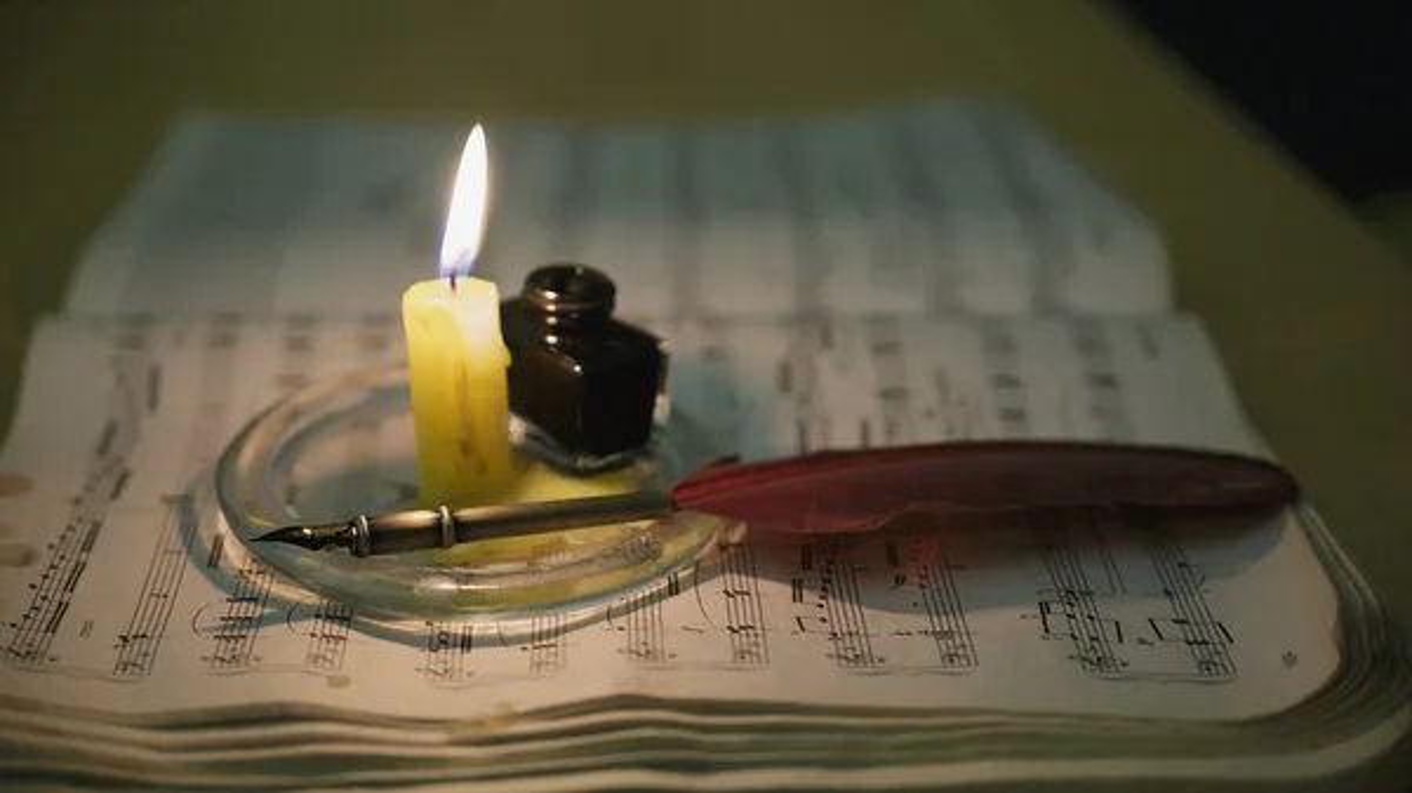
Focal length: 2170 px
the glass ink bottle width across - 3.5 cm
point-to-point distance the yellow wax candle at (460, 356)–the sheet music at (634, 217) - 18.5 cm
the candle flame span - 3.5 cm
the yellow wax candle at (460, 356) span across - 2.1 cm
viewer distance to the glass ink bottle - 47.3 cm
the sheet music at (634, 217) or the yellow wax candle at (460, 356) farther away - the sheet music
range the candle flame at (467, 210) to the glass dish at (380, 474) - 7.0 cm
